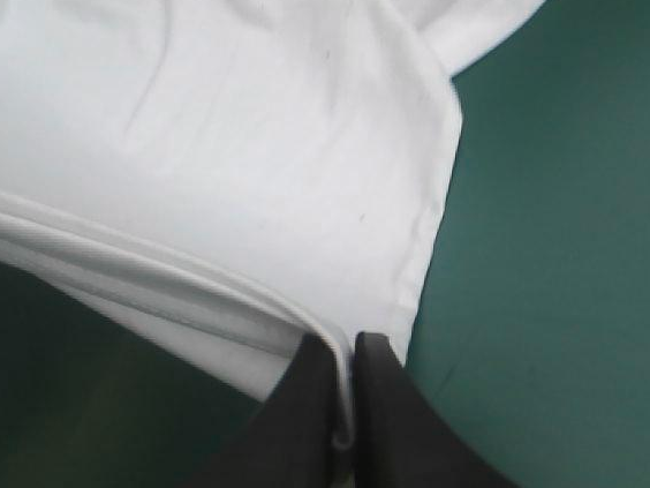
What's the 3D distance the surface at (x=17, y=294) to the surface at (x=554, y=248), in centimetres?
approx. 29.5 cm
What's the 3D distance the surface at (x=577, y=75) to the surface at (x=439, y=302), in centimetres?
approx. 15.4 cm
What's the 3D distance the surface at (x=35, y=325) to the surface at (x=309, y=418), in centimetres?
approx. 28.5 cm
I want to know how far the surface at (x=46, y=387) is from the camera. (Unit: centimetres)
approx. 31.0 cm
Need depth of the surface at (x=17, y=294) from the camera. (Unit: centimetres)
approx. 33.1 cm
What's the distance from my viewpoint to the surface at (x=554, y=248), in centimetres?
approx. 28.7 cm
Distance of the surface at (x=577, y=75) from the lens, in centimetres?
approx. 31.7 cm
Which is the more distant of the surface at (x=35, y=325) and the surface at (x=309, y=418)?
the surface at (x=35, y=325)
